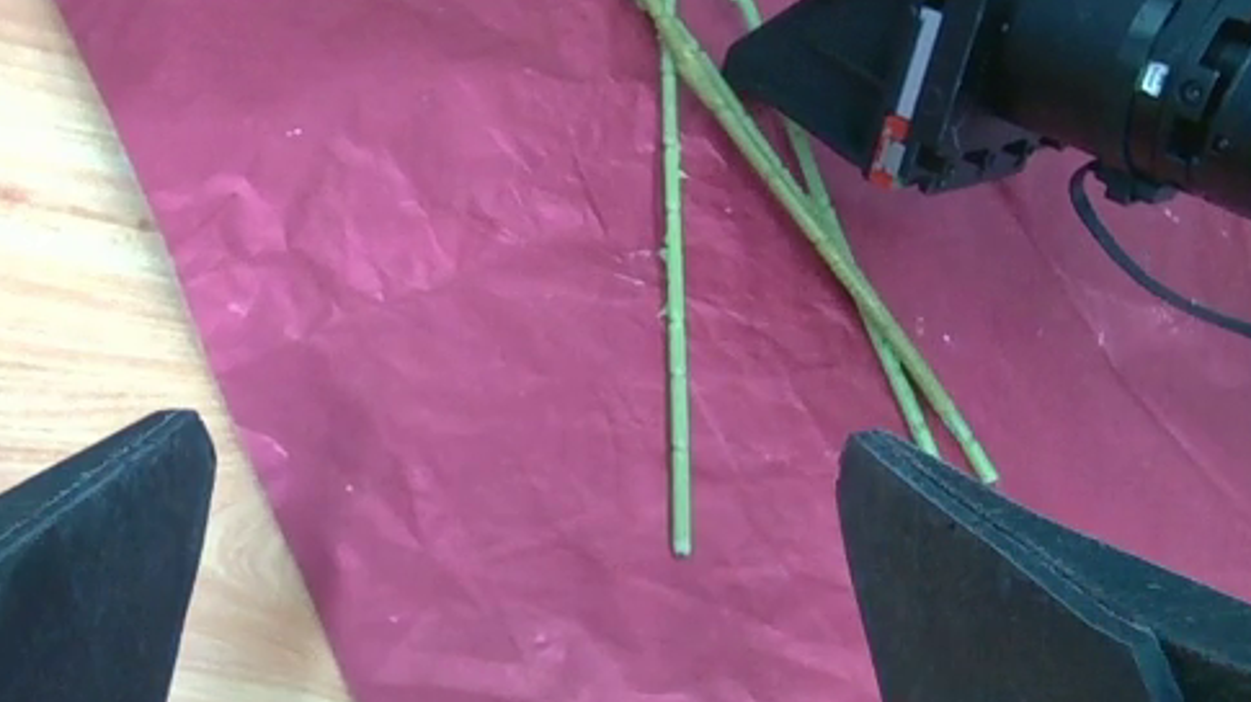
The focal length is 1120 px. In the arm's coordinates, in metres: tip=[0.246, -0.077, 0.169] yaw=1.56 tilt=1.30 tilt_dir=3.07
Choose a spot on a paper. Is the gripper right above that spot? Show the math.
Paper: at (367, 50)
Going straight down, the gripper lands at: (384, 620)
Offset right in the picture ≈ -0.018 m
Offset up in the picture ≈ 0.168 m
Picture right, in the arm's axes = (cos(yaw), sin(yaw)) = (cos(1.56), sin(1.56)) = (0.011, 1.000)
Picture up, in the arm's axes = (-sin(yaw), cos(yaw)) = (-1.000, 0.011)
Move = offset right × picture right + offset up × picture up = -0.018 × (0.011, 1.000) + 0.168 × (-1.000, 0.011) = (-0.168, -0.016) m
New position = tip + move = (0.246, -0.077) + (-0.168, -0.016) = (0.078, -0.093) m
Distance to move = √((-0.168)² + (-0.016)²) = 0.169 m
Lined up (within 0.02 m)? 0.169 ≥ 0.02, so no
